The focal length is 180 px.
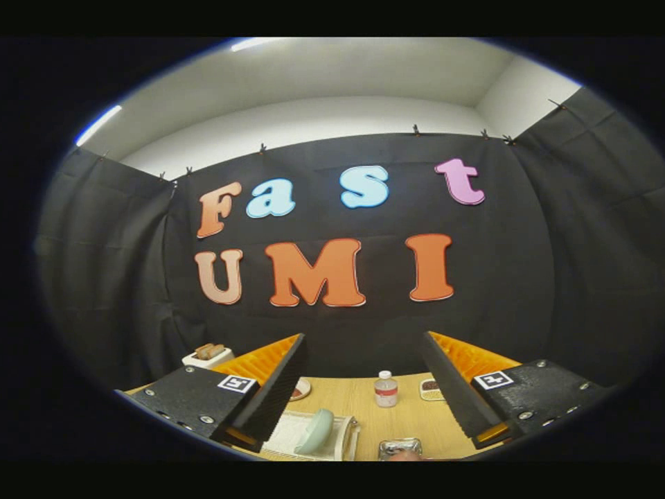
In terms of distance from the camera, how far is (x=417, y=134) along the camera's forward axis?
0.673 meters

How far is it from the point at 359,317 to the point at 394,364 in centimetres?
27.1

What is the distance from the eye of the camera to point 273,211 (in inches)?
29.26

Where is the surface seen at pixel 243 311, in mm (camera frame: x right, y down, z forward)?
(-409, 280, 736)

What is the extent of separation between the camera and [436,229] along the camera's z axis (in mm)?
623

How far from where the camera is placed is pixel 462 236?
1.972 feet

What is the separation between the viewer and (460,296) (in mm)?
584

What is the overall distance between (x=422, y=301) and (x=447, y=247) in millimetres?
234

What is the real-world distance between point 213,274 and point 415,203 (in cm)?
98.6

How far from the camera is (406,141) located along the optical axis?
675 mm

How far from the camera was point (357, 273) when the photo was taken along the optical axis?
26.03 inches

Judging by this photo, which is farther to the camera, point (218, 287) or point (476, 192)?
point (218, 287)

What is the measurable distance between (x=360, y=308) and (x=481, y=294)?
1.713ft

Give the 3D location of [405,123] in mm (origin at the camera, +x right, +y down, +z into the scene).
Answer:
(399, -709, 796)

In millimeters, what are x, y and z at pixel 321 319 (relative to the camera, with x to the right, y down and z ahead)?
(-45, 269, 668)

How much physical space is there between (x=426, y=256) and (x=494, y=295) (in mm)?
397

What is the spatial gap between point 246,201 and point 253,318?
53.7cm

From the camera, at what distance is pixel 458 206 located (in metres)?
0.612

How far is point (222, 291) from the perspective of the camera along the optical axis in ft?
2.513
